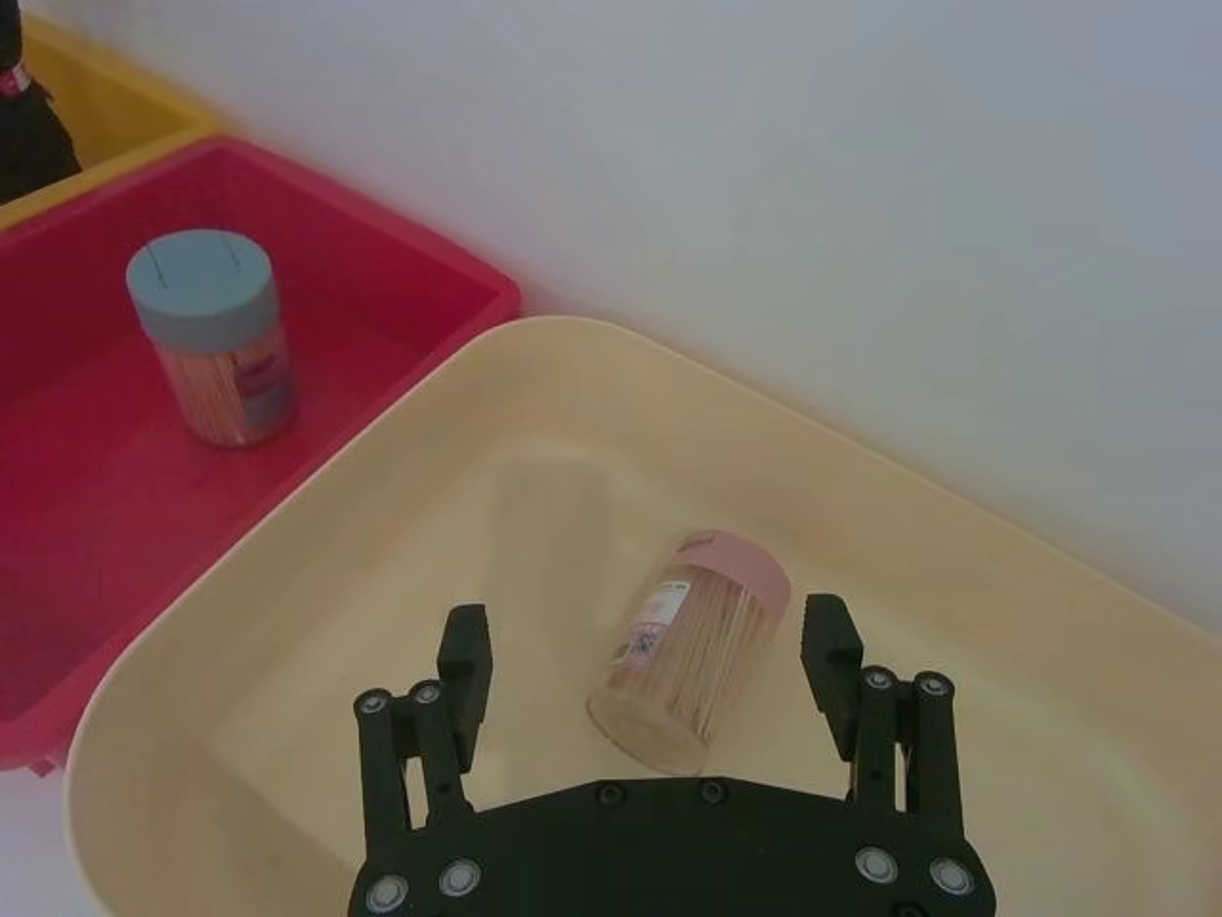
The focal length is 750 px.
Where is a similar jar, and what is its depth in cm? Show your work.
Position in the image: (692, 640)
Opposite edges: (630, 754), (747, 541)
Size in the image = sqrt((747 - 630)^2 + (754 - 541)^2) = 243 px
Physical size: about 9.0 cm
Distance = focal length * physical size / size in the image = 750 * 9.0 / 243 = 27.8 cm
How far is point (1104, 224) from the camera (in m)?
0.22
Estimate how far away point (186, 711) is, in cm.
22.6
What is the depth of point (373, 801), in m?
0.13
